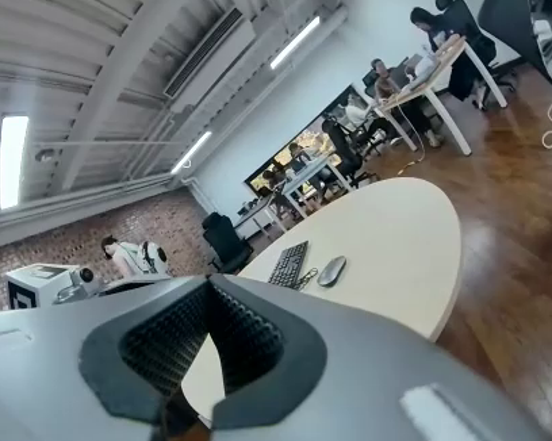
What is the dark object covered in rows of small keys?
A computer keyboard
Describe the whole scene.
This is a tilted view of an open office with a wooden floor, a brick wall and bright ceiling lights. A pale table with a few computer accessories on it is close to the camera, and the gripper shows along the bottom. Several people are sitting at desks in the background, and there is white equipment on the left.
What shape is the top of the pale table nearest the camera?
Rounded, like an oval
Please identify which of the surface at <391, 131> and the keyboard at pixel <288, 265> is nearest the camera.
The keyboard at pixel <288, 265>, I think.
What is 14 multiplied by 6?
14 multiplied by 6 is 84.
